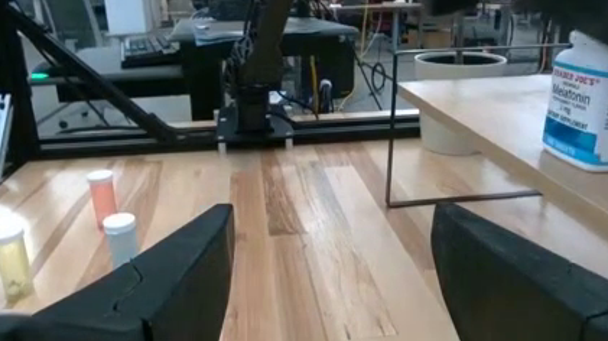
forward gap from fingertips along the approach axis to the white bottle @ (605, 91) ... 5.6 in
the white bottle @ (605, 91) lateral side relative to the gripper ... right
